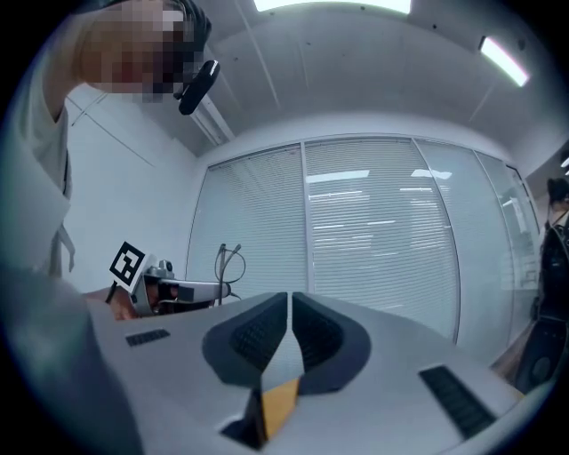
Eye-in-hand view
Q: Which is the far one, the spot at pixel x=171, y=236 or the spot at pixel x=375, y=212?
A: The spot at pixel x=171, y=236.
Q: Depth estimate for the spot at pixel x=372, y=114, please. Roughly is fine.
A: About 1041mm.
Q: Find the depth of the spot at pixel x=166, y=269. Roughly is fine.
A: About 181mm.
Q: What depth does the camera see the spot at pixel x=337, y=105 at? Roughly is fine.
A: About 1181mm.
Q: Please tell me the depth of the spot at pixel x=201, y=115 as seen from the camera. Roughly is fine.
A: About 1053mm.
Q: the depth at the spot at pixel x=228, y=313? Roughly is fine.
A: About 61mm.
